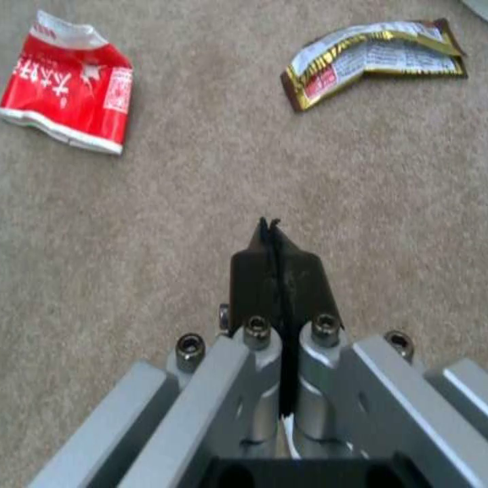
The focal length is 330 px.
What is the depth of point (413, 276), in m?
0.266
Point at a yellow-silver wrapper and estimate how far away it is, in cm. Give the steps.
Pixel: (375, 57)
Opposite edges: (281, 78), (455, 41)
Size in the image = sqrt((455 - 281)^2 + (78 - 41)^2) = 178 px
Real size ≈ 19.0 cm
Distance from the camera = focal length * real size / size in the image = 330 * 19.0 / 178 = 35.2 cm
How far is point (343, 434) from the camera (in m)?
0.089
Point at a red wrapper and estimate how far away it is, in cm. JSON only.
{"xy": [70, 88], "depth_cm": 34.6}
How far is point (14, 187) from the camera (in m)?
0.331
